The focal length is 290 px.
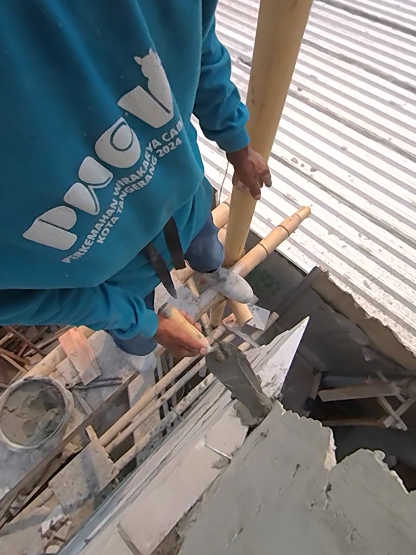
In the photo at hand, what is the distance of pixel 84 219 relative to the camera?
25.4cm

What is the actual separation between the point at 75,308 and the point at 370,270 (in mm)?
2369

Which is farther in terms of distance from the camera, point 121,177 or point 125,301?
point 125,301

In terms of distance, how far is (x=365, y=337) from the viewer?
7.404ft

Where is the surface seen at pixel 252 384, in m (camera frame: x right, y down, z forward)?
(0.096, 0.229, 0.627)

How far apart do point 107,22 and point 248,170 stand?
418mm

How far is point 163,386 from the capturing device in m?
2.691

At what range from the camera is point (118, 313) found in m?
0.483

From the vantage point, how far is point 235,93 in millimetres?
445

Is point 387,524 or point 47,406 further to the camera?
point 47,406

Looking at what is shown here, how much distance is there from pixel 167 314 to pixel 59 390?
26.51 inches

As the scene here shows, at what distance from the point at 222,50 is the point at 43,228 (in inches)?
13.97

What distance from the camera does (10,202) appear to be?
0.196m

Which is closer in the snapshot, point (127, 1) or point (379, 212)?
point (127, 1)

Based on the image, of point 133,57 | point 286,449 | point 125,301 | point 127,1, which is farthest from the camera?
point 125,301

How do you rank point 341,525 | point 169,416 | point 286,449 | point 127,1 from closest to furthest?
point 127,1 → point 341,525 → point 286,449 → point 169,416

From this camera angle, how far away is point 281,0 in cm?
44.8

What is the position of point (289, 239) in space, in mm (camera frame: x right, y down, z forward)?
(692, -324, 2476)

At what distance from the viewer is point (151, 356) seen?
1.132 meters

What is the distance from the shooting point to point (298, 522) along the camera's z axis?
0.267 metres

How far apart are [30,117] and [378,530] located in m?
0.337

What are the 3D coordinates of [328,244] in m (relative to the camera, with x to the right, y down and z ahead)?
(0.995, -0.276, 2.422)

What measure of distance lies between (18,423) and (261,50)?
4.047 feet
